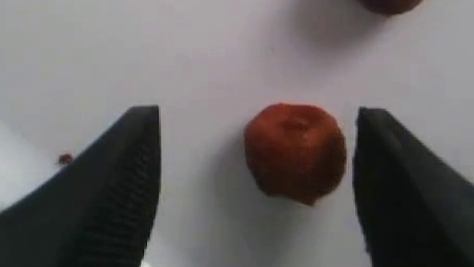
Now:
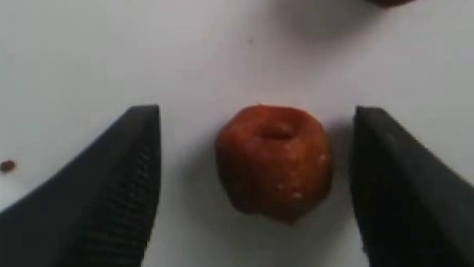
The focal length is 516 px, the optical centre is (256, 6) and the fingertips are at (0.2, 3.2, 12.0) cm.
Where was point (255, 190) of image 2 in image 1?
[278, 175]
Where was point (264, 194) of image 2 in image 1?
[286, 178]
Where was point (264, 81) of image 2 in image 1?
[282, 84]
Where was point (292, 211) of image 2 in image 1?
[311, 193]
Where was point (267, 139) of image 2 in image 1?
[288, 130]
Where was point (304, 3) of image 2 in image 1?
[317, 14]
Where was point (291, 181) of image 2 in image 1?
[309, 166]
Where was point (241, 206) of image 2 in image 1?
[266, 189]
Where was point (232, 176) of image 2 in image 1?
[258, 162]
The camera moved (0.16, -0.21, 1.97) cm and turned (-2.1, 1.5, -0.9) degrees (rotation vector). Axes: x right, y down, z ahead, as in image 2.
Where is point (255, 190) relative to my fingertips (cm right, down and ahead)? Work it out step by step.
In image 1: (278, 175)
Lens distortion: small
Without the rotation = (278, 175) rotated by (2.1, -1.5, 0.9) degrees = (262, 154)
Parallax in y = 154 - 190 = -36 px
Pixels from centre = 154 - 6 = 148 px
Depth = (focal length * move down - pixels from centre * move ahead) / parallax = (516 * (-0.21) - 148 * 1.97) / (-36) = (-108.36 - 291.56) / (-36) = -399.92 / (-36) = 11.1 cm
Right of the camera = (x - centre x) * depth / focal length = (255 - 256) * 11.1 / 516 = 0.0 cm
Down from the camera = (y - centre y) * depth / focal length = (190 - 6) * 11.1 / 516 = 4.0 cm
Offset = (right, down, depth) - fingertips = (0.0, 4.0, 11.1) - (0.2, 3.2, 12.0) = (-0.2, 0.8, -0.9) cm
Between the fingers? yes
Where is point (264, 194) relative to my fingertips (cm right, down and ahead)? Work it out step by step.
In image 1: (286, 178)
Lens distortion: small
Without the rotation = (286, 178) rotated by (2.1, -1.5, 0.9) degrees = (270, 157)
Parallax in y = 157 - 194 = -37 px
Pixels from centre = 157 - 6 = 151 px
Depth = (focal length * move down - pixels from centre * move ahead) / parallax = (516 * (-0.21) - 151 * 1.97) / (-37) = (-108.36 - 297.47) / (-37) = -405.83 / (-37) = 11.0 cm
Right of the camera = (x - centre x) * depth / focal length = (264 - 256) * 11.0 / 516 = 0.2 cm
Down from the camera = (y - centre y) * depth / focal length = (194 - 6) * 11.0 / 516 = 4.0 cm
Offset = (right, down, depth) - fingertips = (0.2, 4.0, 11.0) - (0.2, 3.2, 12.0) = (0.0, 0.8, -1.0) cm
Between the fingers? yes
